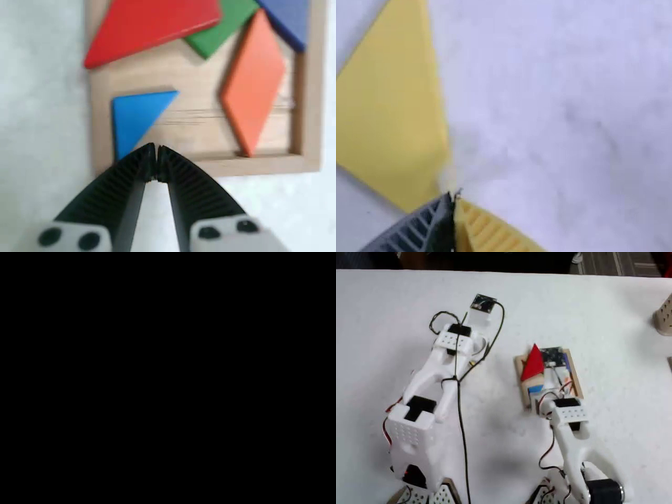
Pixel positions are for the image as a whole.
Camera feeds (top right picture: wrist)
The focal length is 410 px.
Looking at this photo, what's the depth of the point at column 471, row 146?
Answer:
I'd estimate 14.5 centimetres.
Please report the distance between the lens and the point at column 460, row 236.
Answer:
11.4 centimetres, roughly.
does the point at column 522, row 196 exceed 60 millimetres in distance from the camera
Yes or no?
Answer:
Yes.
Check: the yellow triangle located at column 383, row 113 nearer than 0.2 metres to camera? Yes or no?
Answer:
Yes.
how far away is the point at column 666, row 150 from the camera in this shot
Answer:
That's 14.9 centimetres.
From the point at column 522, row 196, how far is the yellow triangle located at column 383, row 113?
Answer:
It's about 5.7 centimetres.
